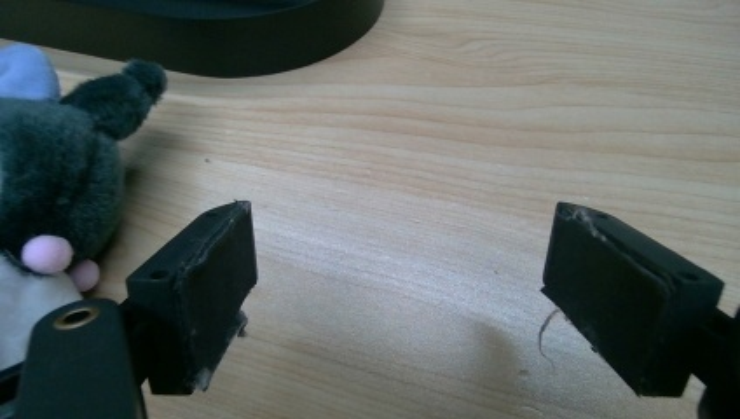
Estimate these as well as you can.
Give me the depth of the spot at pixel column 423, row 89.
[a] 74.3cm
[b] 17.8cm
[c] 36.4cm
[b]
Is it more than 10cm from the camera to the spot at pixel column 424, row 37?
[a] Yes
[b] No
[a]
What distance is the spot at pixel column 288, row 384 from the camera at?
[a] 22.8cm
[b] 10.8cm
[b]
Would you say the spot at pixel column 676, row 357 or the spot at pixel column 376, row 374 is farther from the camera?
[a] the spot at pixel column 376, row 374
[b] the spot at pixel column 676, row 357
[a]
